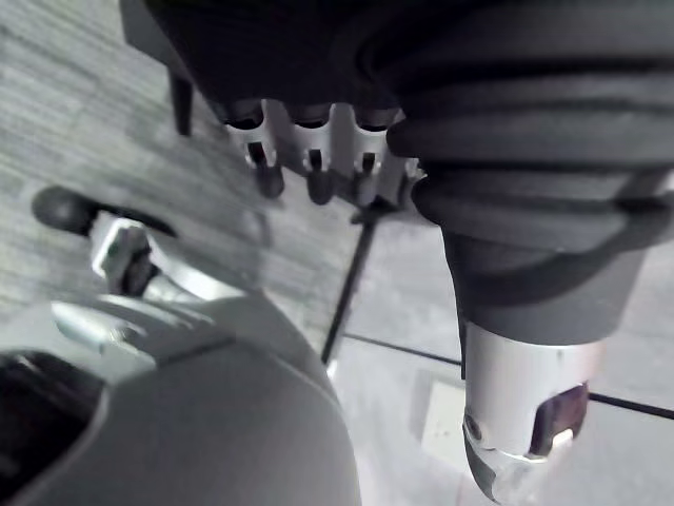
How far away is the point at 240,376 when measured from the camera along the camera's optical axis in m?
0.11

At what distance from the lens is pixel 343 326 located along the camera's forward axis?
27.73 inches

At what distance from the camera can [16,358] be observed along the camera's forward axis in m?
0.09

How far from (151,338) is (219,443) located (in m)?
0.04

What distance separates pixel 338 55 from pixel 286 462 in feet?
0.35

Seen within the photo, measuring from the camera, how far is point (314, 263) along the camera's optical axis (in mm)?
719

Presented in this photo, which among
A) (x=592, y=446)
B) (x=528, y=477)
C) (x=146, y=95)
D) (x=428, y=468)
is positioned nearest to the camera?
(x=528, y=477)

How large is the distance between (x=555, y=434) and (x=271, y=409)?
0.08 meters

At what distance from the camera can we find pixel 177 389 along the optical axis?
90 millimetres

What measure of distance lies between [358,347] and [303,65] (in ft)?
1.96

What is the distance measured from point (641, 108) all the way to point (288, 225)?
0.68 meters

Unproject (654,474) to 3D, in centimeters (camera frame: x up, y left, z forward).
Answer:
(-16.1, -23.5, 24.2)

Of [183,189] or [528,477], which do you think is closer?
[528,477]

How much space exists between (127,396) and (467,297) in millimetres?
88

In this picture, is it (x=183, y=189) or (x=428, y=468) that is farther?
(x=183, y=189)

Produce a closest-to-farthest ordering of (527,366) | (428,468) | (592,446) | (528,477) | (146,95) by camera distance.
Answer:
(527,366) → (528,477) → (592,446) → (428,468) → (146,95)

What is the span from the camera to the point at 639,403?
10.44 inches

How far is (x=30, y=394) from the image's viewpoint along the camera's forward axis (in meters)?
0.09

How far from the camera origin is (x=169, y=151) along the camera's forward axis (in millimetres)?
591

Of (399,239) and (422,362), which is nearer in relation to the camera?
(422,362)

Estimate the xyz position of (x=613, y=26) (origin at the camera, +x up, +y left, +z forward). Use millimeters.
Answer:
(25, -28, 34)

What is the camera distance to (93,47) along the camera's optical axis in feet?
1.79

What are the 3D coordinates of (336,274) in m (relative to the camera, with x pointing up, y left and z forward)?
(-0.024, 0.025, 0.746)
